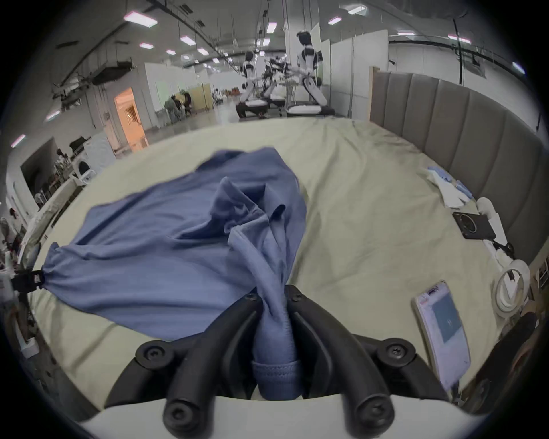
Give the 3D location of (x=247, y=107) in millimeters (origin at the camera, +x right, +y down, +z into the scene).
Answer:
(-578, -2439, 2946)

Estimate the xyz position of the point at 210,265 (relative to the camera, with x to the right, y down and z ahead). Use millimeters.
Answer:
(-66, 47, 156)

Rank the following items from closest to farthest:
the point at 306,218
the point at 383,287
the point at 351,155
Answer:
the point at 383,287
the point at 306,218
the point at 351,155

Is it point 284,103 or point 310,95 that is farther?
point 284,103

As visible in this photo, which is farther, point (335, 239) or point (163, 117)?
point (163, 117)

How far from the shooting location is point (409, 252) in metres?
0.173

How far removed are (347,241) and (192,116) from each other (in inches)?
301.09

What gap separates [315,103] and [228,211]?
261.9 centimetres

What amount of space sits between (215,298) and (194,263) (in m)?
0.050

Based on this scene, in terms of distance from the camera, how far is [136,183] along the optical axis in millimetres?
380

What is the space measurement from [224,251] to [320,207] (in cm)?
15.7

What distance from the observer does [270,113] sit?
333.2cm

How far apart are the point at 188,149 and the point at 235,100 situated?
25.111ft

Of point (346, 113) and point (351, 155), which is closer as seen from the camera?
point (351, 155)

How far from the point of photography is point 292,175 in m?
0.277

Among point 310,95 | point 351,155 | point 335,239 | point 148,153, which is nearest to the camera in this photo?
point 335,239

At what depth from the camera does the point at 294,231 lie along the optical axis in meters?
0.198

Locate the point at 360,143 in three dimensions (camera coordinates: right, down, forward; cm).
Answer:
(28.5, -25.4, 45.3)

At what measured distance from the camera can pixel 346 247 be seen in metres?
0.192

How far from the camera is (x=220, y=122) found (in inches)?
137.47

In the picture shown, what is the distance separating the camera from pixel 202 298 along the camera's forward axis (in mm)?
129

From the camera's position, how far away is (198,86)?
5.096m

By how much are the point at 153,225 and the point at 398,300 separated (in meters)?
0.336
